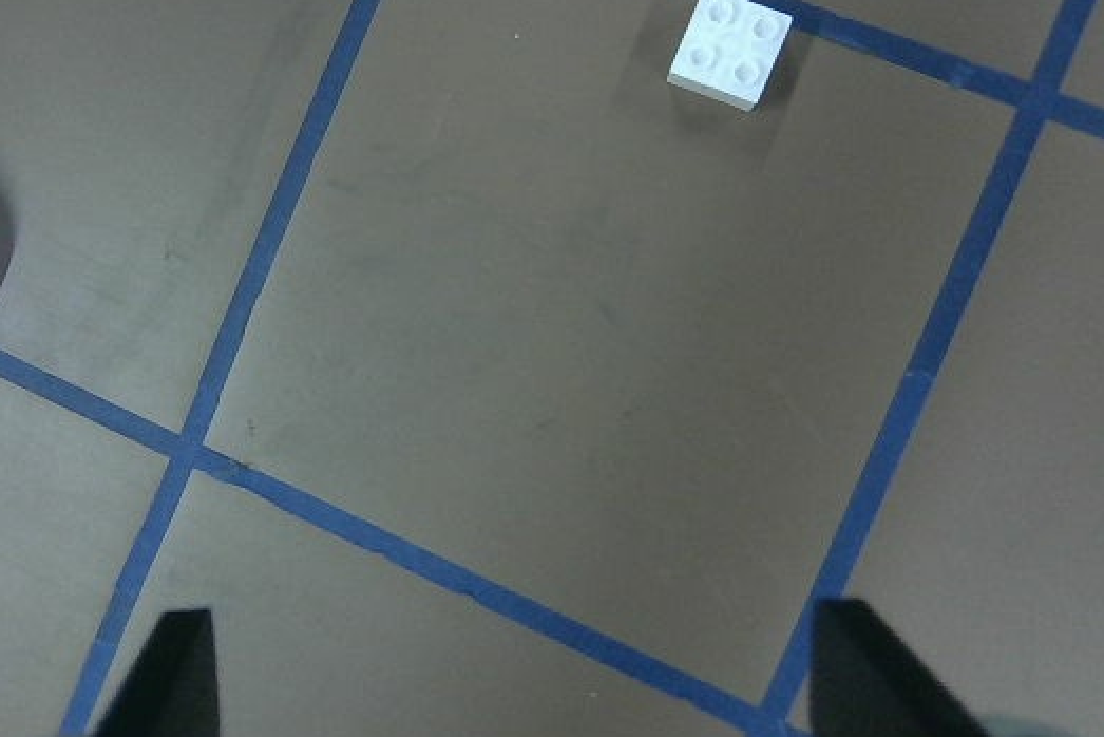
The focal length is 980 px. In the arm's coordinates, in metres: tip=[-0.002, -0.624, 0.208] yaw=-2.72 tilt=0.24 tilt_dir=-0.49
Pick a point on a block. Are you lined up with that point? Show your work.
Block: pixel (729, 51)
Spot straight below the gripper: (553, 471)
Offset right in the image ≈ 0.065 m
Offset up in the image ≈ 0.145 m
Image right, in the arm's axes = (cos(yaw), sin(yaw)) = (cos(-2.72), sin(-2.72)) = (-0.912, -0.409)
Image up, in the arm's axes = (-sin(yaw), cos(yaw)) = (0.409, -0.912)
Move = offset right * image right + offset up * image up = 0.065 * (-0.912, -0.409) + 0.145 * (0.409, -0.912) = (0.000, -0.159) m
Target = tip + move = (-0.002, -0.624) + (0.000, -0.159) = (-0.002, -0.783) m
Distance to move = sqrt(0.000^2 + (-0.159)^2) = 0.159 m
Lined up (within 0.02 m)? 0.159 >= 0.02, so no
